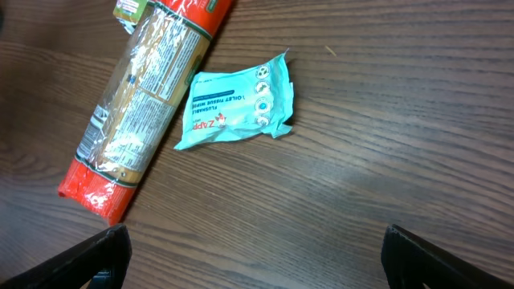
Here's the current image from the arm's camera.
Prompt: Someone who gets it wrong says the red-ended packet at pixel (172, 36) is on which side of the gripper in the camera view, left or right?
Response: right

Prompt: From the camera's view, which side of the gripper, right or left, is opposite the side the red-ended packet at pixel (172, 36) is on?
Response: right

